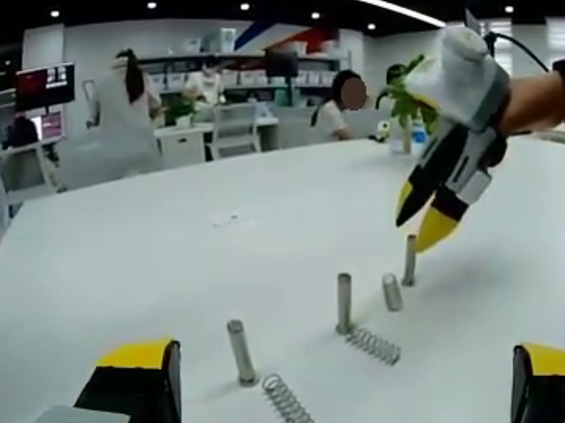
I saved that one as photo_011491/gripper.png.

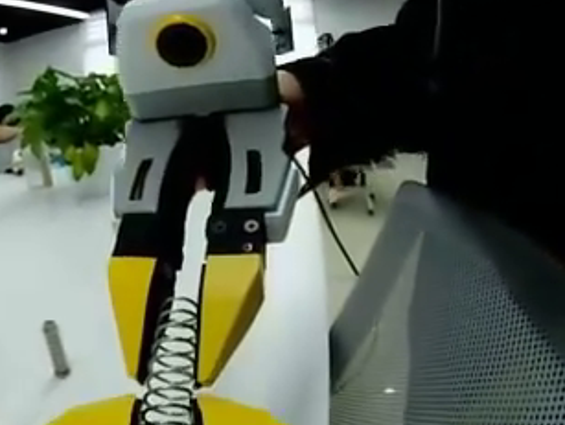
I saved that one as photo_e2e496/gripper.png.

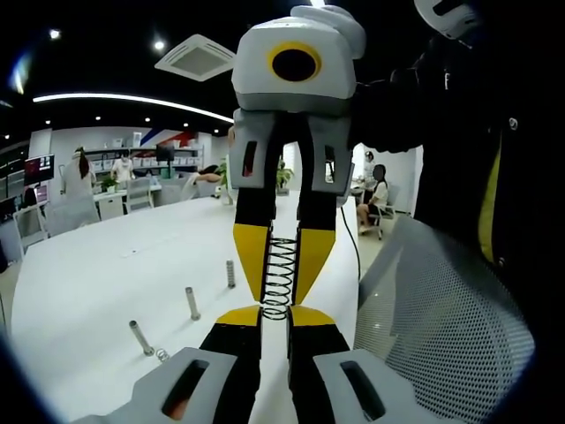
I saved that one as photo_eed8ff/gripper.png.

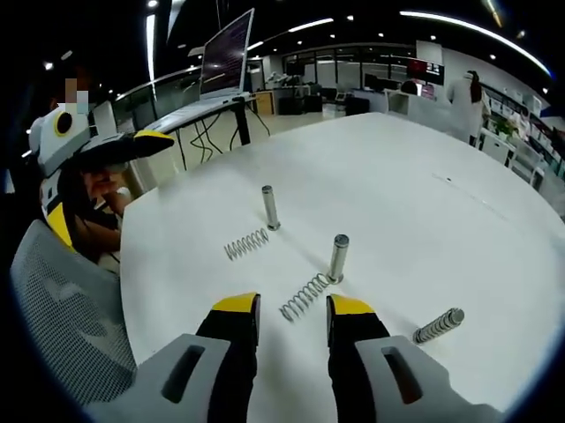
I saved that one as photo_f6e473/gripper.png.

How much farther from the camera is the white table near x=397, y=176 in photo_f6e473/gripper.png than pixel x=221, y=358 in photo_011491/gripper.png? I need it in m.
0.044 meters.
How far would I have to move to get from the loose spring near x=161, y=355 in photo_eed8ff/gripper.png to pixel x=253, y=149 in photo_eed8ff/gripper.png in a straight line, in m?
~0.265 meters.
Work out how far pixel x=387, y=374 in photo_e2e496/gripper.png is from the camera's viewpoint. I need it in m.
~0.280 meters.
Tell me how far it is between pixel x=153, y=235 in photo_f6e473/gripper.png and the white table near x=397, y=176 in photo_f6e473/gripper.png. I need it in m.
~0.444 meters.
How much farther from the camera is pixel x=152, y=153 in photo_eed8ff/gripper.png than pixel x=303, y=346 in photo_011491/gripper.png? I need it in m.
3.966 meters.
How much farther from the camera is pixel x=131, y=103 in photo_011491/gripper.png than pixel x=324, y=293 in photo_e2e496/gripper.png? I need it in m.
1.703 meters.
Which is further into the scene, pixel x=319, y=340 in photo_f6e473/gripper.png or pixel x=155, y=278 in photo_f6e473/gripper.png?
Pixel x=155, y=278 in photo_f6e473/gripper.png.
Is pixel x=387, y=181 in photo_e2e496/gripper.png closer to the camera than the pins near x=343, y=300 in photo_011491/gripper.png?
No.
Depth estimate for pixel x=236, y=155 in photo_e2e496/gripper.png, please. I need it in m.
~0.174 meters.
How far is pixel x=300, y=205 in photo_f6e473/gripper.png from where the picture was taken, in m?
~0.264 meters.
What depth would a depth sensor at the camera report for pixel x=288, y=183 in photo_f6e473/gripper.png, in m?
~0.313 meters.
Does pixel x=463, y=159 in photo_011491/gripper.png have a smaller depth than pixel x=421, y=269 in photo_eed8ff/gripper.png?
No.
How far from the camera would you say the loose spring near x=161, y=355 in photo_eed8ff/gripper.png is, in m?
~0.157 meters.
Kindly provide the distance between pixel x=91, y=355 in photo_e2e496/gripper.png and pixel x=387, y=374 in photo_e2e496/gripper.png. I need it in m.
~0.270 meters.
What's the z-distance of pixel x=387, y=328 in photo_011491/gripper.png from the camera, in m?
~0.281 meters.
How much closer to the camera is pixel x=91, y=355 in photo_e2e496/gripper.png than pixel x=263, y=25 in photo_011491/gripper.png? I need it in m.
5.261 meters.
